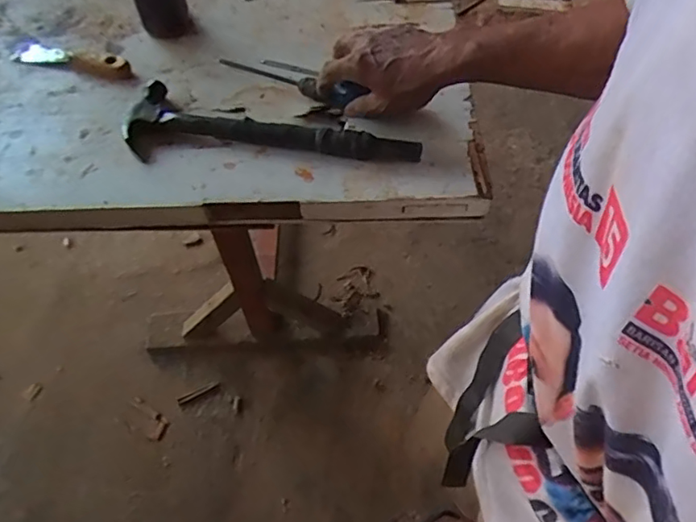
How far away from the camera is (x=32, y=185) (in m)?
0.590

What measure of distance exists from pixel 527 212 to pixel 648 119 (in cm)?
149.1

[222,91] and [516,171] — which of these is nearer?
[222,91]

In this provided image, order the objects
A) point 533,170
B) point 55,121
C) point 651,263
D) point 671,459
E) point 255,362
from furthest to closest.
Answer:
1. point 533,170
2. point 255,362
3. point 55,121
4. point 671,459
5. point 651,263

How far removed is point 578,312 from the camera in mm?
295

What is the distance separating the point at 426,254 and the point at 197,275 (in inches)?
25.04

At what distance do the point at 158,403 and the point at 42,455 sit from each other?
27.2cm

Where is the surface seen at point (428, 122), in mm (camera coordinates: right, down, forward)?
(92, -157, 622)

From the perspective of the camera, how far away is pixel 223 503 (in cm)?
120.0

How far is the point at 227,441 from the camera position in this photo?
127.5cm

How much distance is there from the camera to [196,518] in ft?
3.859

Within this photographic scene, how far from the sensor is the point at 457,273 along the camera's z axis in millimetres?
1510

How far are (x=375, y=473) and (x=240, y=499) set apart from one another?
0.309 m

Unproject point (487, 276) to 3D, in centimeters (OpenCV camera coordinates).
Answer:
(38.8, 4.4, 152.1)

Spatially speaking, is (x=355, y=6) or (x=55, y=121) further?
(x=355, y=6)

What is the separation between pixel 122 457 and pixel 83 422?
13.6cm

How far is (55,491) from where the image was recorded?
48.12 inches

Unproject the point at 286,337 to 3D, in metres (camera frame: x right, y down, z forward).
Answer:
(-0.156, 0.195, 1.387)

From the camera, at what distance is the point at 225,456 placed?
49.47 inches

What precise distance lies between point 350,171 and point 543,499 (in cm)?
36.0

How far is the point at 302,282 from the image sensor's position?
146.6cm

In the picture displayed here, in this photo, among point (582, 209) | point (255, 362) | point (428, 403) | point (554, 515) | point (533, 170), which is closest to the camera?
point (582, 209)

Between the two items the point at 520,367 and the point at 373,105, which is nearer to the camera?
the point at 520,367
